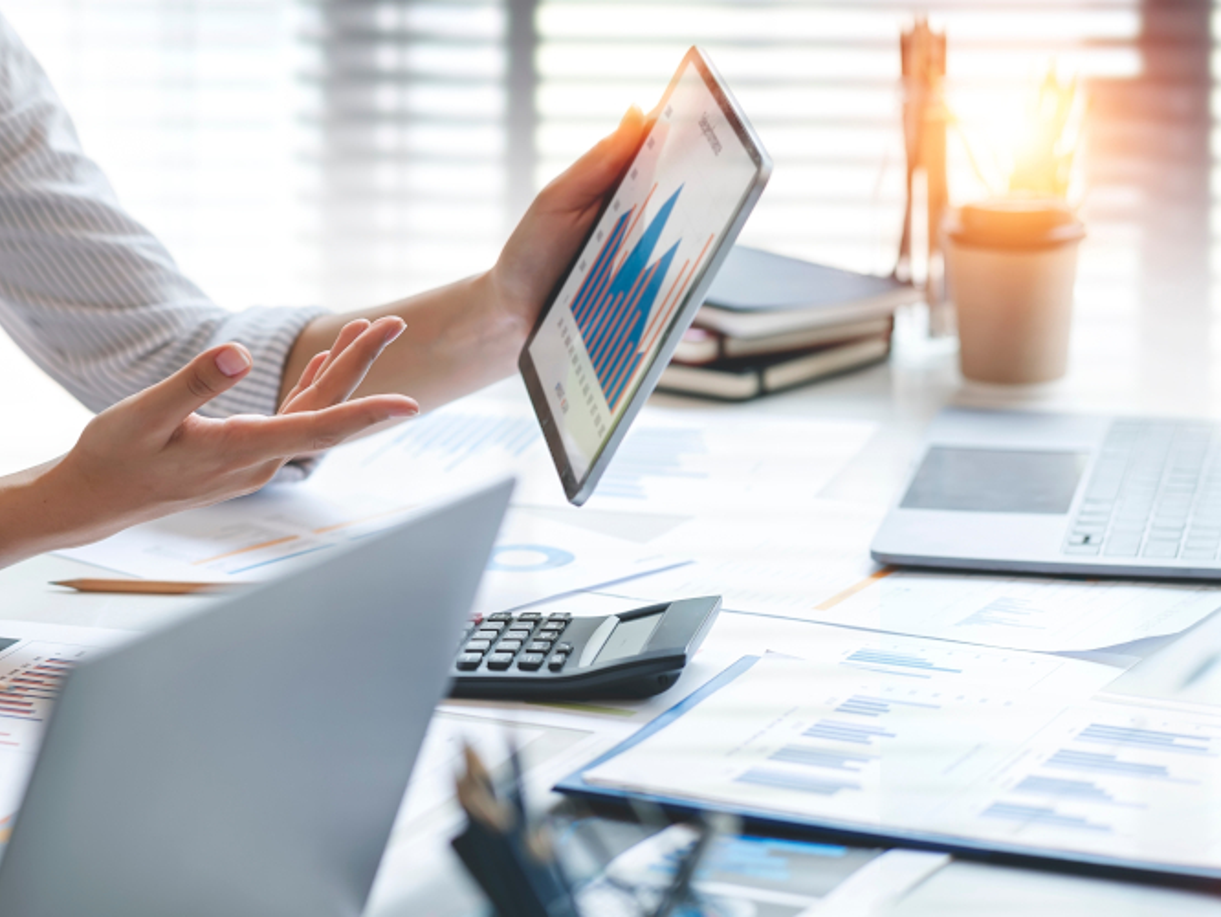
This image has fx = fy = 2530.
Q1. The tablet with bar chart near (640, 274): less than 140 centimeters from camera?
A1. yes

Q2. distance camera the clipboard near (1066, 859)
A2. 81.2 centimeters

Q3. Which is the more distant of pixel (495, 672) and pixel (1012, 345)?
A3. pixel (1012, 345)

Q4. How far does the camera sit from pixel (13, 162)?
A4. 131.4 centimeters

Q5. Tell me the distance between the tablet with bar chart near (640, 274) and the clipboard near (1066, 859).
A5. 37.3 centimeters

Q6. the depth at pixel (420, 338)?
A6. 127.1 centimeters

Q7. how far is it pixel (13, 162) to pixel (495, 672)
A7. 53.6 centimeters

